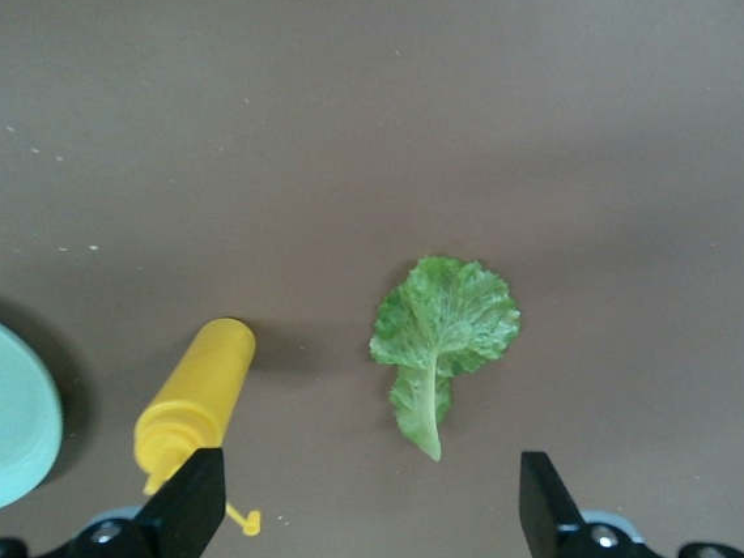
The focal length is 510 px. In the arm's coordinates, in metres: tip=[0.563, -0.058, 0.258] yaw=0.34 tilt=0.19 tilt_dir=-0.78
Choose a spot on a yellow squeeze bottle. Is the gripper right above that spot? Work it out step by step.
Yellow squeeze bottle: at (187, 416)
Where the gripper would land: (367, 263)
Error right in the image ≈ -0.107 m
Error up in the image ≈ -0.053 m
Image right, in the arm's axes = (cos(yaw), sin(yaw)) = (cos(0.34), sin(0.34)) = (0.943, 0.333)
Image up, in the arm's axes = (-sin(yaw), cos(yaw)) = (-0.333, 0.943)
Move = error right × image right + error up × image up = -0.107 × (0.943, 0.333) + (-0.053) × (-0.333, 0.943) = (-0.083, -0.086) m
Target = tip + move = (0.563, -0.058) + (-0.083, -0.086) = (0.480, -0.144) m
Length of the move = √((-0.083)² + (-0.086)²) = 0.120 m
Lined up (within 0.02 m)? 0.120 ≥ 0.02, so no
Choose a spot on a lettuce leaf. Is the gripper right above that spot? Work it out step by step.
Lettuce leaf: at (449, 320)
Where the gripper would land: (367, 263)
Error right in the image ≈ 0.064 m
Error up in the image ≈ -0.046 m
Image right, in the arm's axes = (cos(yaw), sin(yaw)) = (cos(0.34), sin(0.34)) = (0.943, 0.333)
Image up, in the arm's axes = (-sin(yaw), cos(yaw)) = (-0.333, 0.943)
Move = error right × image right + error up × image up = 0.064 × (0.943, 0.333) + (-0.046) × (-0.333, 0.943) = (0.076, -0.022) m
Target = tip + move = (0.563, -0.058) + (0.076, -0.022) = (0.639, -0.080) m
Length of the move = √(0.076² + (-0.022)²) = 0.079 m
Lined up (within 0.02 m)? 0.079 ≥ 0.02, so no
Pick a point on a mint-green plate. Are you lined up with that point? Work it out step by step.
Mint-green plate: at (24, 403)
Where the gripper would land: (367, 263)
Error right in the image ≈ -0.285 m
Error up in the image ≈ -0.108 m
Image right, in the arm's axes = (cos(yaw), sin(yaw)) = (cos(0.34), sin(0.34)) = (0.943, 0.333)
Image up, in the arm's axes = (-sin(yaw), cos(yaw)) = (-0.333, 0.943)
Move = error right × image right + error up × image up = -0.285 × (0.943, 0.333) + (-0.108) × (-0.333, 0.943) = (-0.233, -0.197) m
Target = tip + move = (0.563, -0.058) + (-0.233, -0.197) = (0.330, -0.255) m
Length of the move = √((-0.233)² + (-0.197)²) = 0.305 m
Lined up (within 0.02 m)? 0.305 ≥ 0.02, so no
